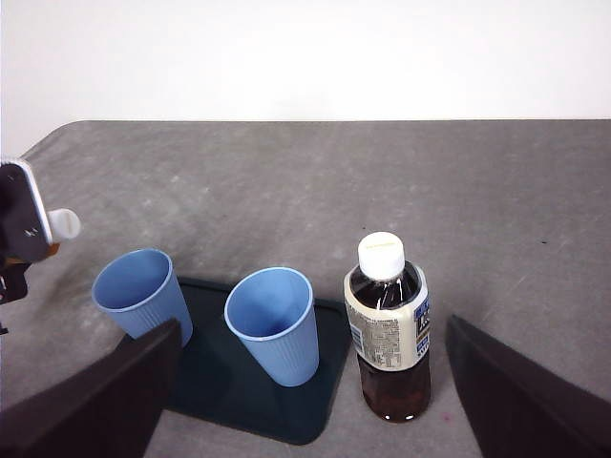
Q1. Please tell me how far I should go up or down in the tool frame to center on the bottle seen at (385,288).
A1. Go 7.3 cm down.

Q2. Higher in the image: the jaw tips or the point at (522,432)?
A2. In the image, the jaw tips appear higher than the point at (522,432).

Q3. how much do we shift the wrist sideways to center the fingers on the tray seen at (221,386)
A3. 9.7 cm left.

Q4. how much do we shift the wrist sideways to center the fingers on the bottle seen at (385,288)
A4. 4.9 cm right.

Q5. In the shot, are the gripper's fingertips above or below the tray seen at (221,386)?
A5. In the shot, the gripper's fingertips are above the tray seen at (221,386).

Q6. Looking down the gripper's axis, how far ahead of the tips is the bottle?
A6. About 15.4 cm along the axis.

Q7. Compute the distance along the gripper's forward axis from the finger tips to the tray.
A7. Close to 26.1 cm.

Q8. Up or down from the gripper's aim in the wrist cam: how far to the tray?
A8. Shift 25.0 cm down to line up.

